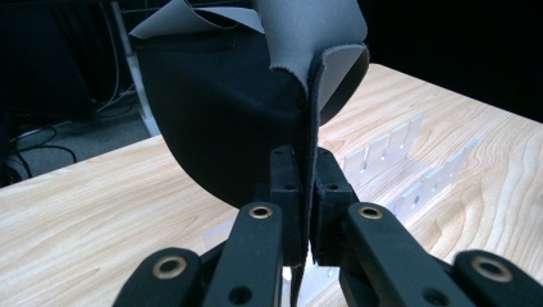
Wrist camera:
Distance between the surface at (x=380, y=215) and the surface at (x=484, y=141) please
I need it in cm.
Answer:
44.6 cm
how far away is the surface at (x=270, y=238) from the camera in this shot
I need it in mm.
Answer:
62 mm
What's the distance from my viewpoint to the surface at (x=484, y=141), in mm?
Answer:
408 mm
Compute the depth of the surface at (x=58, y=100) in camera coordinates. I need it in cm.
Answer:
136.5 cm
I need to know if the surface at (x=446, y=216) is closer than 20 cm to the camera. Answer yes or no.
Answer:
No
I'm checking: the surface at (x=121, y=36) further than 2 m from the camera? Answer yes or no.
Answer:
No
